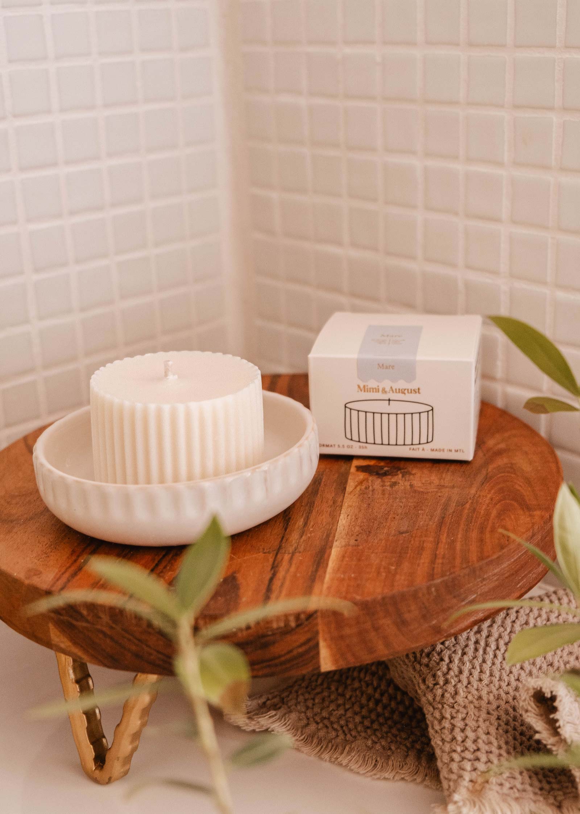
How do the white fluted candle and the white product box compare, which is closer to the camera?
the white fluted candle
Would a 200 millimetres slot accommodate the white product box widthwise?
yes
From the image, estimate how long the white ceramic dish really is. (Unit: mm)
124 millimetres
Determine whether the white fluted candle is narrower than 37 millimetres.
no
